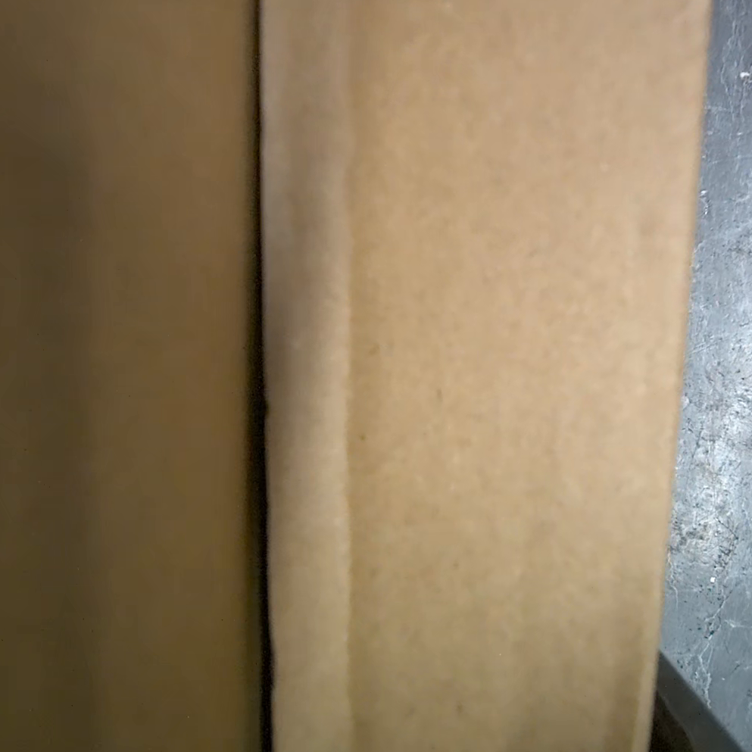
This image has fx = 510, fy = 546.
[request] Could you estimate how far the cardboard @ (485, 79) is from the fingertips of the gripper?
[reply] 3.5 inches
